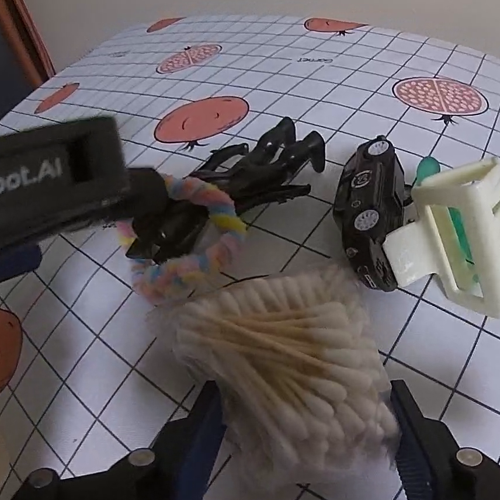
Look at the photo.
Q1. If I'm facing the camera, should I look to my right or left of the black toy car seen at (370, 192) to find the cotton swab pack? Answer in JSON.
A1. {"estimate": "right"}

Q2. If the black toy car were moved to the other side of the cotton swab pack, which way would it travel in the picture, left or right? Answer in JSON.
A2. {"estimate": "left"}

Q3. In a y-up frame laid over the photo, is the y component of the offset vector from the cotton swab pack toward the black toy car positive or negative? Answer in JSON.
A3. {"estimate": "positive"}

